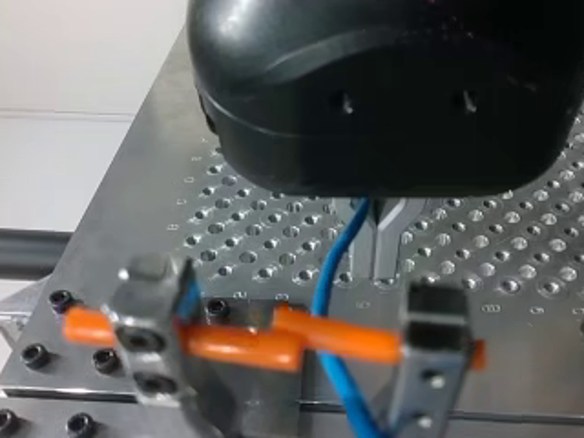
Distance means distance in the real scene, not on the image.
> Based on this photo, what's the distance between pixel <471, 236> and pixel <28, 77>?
It comes to 1547 millimeters.
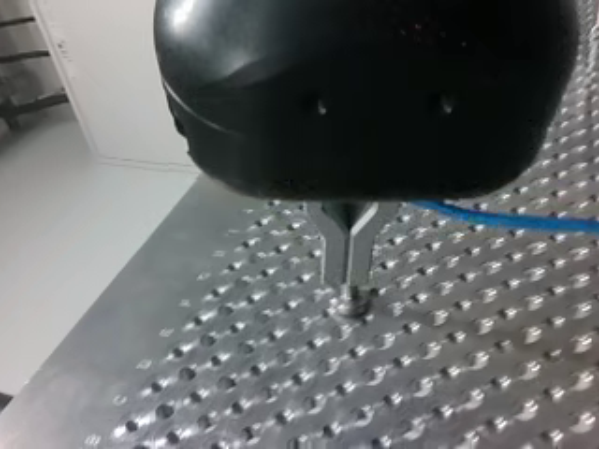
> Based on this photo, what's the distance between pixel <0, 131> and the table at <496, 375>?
It comes to 2154 millimeters.
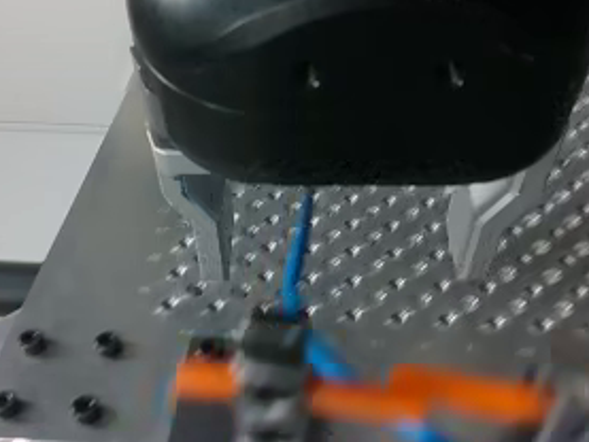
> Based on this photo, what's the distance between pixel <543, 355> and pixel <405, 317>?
It comes to 57 millimeters.
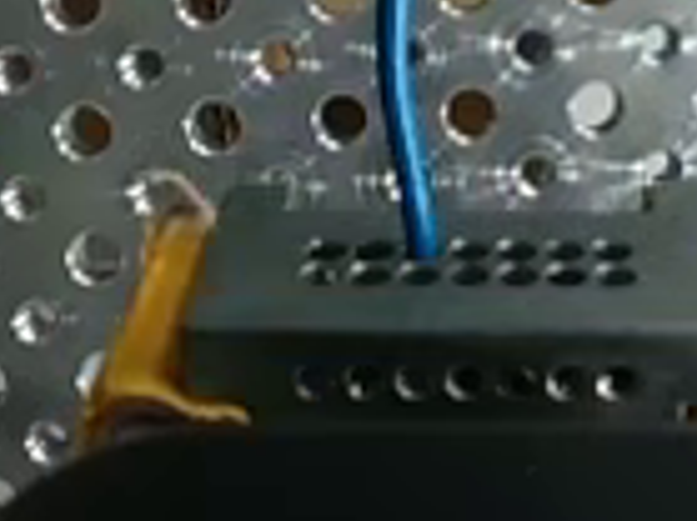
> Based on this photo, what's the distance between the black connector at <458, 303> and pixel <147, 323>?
It comes to 25 millimeters.
